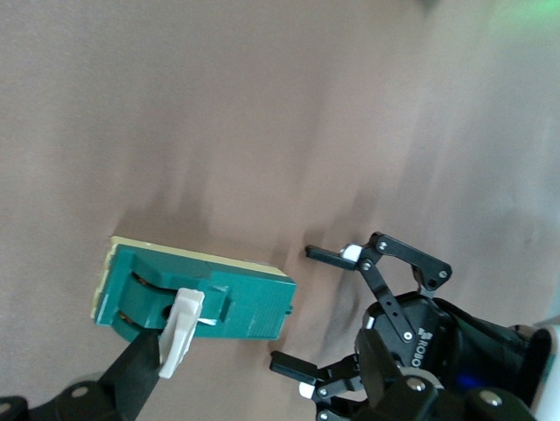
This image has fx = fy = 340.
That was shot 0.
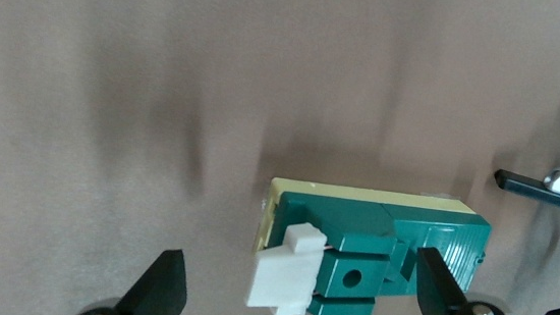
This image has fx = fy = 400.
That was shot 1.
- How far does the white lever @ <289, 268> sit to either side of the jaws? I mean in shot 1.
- 4 mm left.
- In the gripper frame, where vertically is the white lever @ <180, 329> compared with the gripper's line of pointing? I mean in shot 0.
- 10 mm up.
